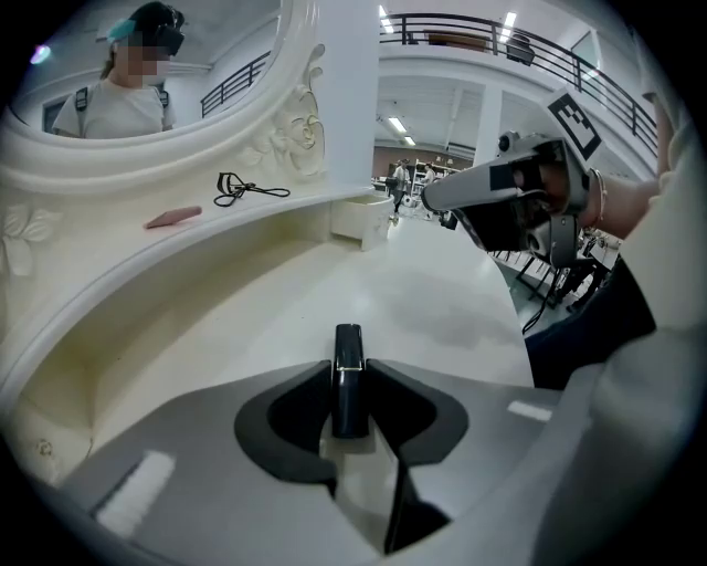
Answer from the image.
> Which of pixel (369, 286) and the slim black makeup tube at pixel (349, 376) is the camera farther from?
pixel (369, 286)
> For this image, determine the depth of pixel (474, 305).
18.1 centimeters
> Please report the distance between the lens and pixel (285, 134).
22.7 centimeters
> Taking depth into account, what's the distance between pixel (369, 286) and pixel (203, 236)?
17.0 centimeters
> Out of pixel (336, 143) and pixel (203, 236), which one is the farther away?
pixel (336, 143)
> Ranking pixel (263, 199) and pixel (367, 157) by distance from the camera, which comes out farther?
pixel (367, 157)
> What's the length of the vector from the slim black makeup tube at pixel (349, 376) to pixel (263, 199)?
18.7 centimeters
